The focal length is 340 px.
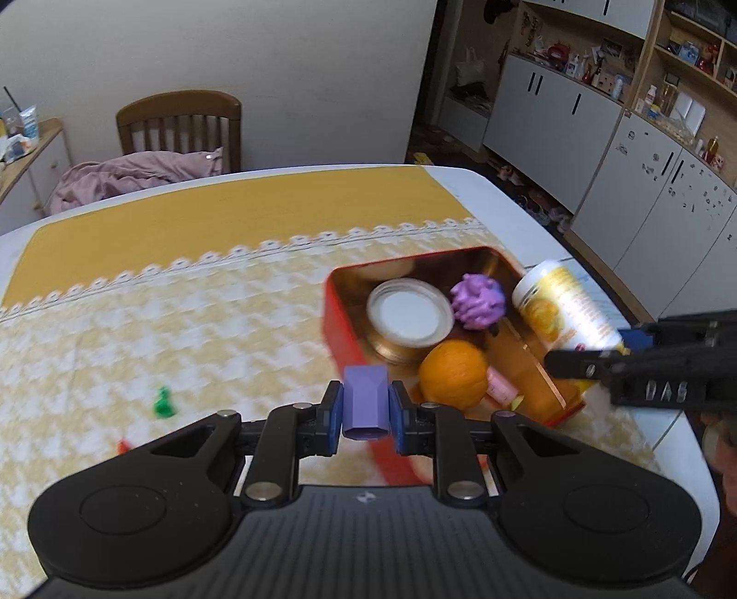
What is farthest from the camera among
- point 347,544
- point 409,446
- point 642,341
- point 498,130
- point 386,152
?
point 498,130

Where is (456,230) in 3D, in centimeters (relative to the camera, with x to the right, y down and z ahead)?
(12.5, -10.5, 45.4)

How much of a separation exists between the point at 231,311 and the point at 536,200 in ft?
7.818

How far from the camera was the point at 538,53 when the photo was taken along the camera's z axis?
1797 millimetres

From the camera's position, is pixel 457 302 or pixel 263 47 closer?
pixel 457 302

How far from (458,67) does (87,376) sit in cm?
323.7

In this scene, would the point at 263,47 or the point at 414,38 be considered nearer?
the point at 263,47

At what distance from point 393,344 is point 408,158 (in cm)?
161.9

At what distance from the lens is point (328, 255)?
38.3cm

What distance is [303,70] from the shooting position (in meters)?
0.937

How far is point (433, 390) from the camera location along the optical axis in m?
0.240

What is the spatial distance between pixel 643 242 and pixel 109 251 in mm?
2180

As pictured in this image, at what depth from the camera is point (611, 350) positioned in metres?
0.151

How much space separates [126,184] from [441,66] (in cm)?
282.7

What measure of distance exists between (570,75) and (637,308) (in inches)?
65.95

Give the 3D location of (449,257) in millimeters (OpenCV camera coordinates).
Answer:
(82, -48, 325)

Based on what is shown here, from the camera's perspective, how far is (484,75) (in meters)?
2.417

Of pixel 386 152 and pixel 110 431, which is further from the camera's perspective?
pixel 386 152

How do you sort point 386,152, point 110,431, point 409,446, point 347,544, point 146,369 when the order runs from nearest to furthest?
point 347,544 < point 409,446 < point 110,431 < point 146,369 < point 386,152

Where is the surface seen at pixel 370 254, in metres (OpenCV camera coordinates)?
(0.005, -0.061, 0.395)

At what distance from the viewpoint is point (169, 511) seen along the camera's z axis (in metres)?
0.048

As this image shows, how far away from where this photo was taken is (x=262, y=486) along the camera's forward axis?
0.201 ft

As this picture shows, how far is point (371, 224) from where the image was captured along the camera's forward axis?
43.3 cm
